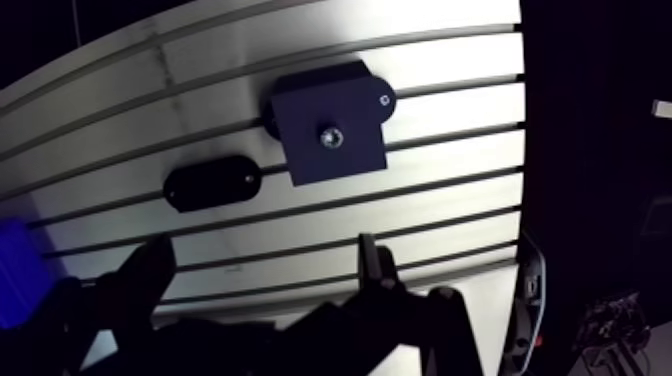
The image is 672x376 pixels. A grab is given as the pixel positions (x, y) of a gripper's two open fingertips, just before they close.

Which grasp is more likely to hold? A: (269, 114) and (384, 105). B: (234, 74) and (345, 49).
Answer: A

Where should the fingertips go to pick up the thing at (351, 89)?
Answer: [[274, 133], [386, 111]]

